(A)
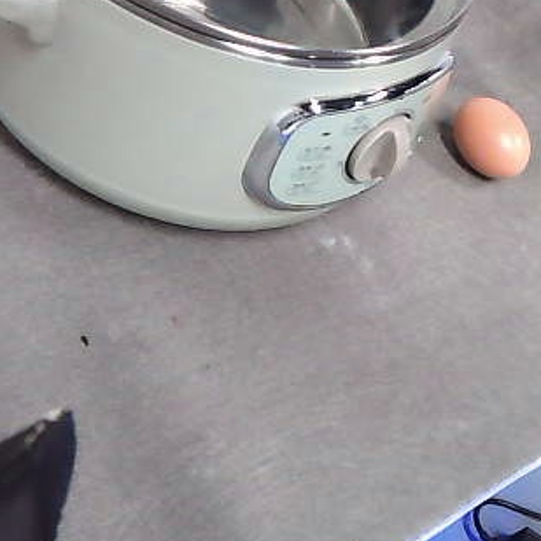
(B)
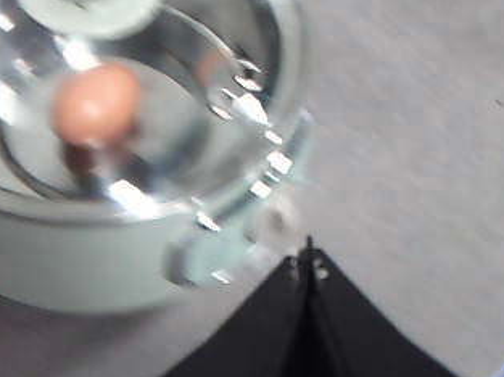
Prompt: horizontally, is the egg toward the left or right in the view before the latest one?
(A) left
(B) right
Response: B

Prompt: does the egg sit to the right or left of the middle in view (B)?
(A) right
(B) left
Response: B

